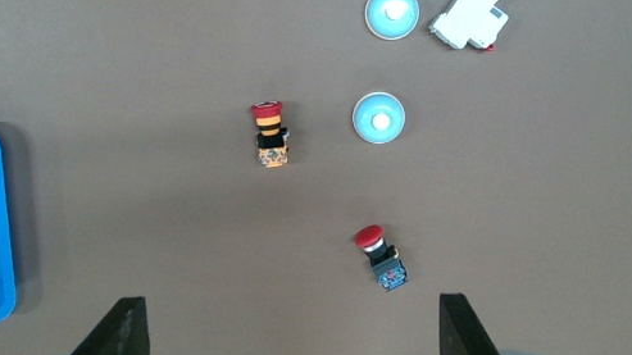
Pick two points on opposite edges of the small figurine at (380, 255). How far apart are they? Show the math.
Physical span: about 8.2 cm
Endpoints: (365, 229), (398, 285)
Apparent span = sqrt((398 - 365)^2 + (285 - 229)^2) = 65 px
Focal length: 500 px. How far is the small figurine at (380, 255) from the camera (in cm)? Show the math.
Distance = focal length * physical span / apparent span = 500 * 8.2 / 65 = 63.1 cm
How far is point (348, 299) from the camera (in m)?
0.660
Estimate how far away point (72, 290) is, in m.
0.668
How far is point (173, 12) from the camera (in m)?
0.609
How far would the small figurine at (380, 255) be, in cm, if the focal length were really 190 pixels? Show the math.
Distance = focal length * physical span / apparent span = 190 * 8.2 / 65 = 24.0 cm
